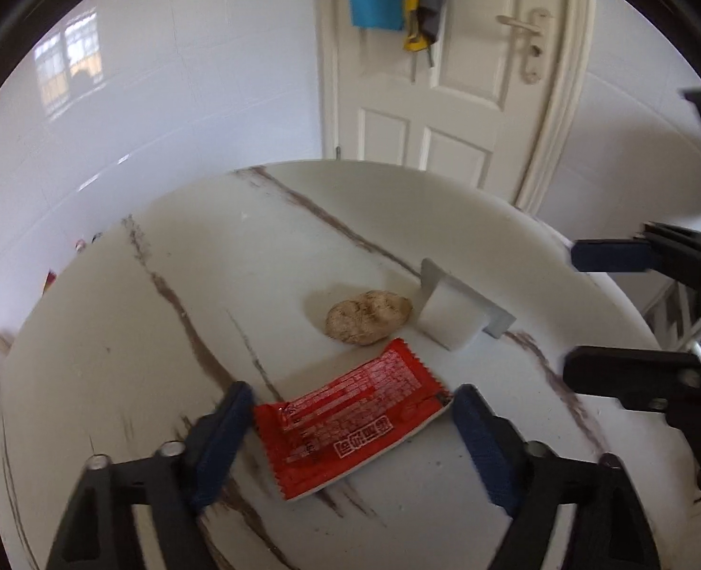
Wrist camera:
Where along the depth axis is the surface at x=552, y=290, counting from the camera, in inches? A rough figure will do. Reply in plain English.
The z-distance from the camera to the surface at x=552, y=290 is 6 in.

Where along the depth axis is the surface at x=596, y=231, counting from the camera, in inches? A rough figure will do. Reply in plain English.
The z-distance from the camera to the surface at x=596, y=231 is 26 in.

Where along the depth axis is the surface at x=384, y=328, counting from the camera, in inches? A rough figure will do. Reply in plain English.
The z-distance from the camera to the surface at x=384, y=328 is 5 in.

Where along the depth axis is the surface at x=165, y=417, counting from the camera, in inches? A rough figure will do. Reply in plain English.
The z-distance from the camera to the surface at x=165, y=417 is 4 in.

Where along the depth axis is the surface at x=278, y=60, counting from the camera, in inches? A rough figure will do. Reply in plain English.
The z-distance from the camera to the surface at x=278, y=60 is 38 in.

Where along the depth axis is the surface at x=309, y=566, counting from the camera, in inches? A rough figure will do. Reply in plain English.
The z-distance from the camera to the surface at x=309, y=566 is 3 in.

